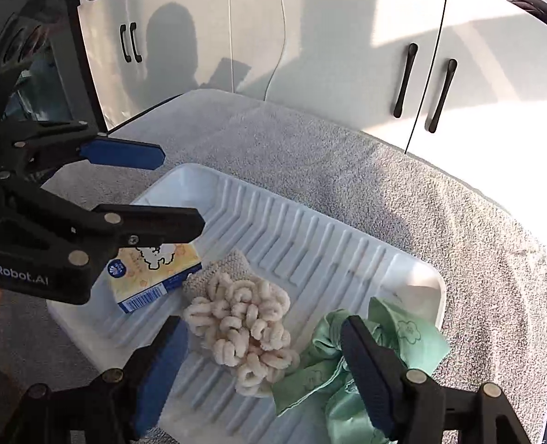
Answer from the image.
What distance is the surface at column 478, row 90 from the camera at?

Roughly 300 millimetres

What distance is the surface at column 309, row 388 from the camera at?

Roughly 133 millimetres

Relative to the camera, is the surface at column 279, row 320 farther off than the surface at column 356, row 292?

No

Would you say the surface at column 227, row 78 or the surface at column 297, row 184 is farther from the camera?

The surface at column 227, row 78

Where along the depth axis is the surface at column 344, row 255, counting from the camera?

Roughly 229 millimetres

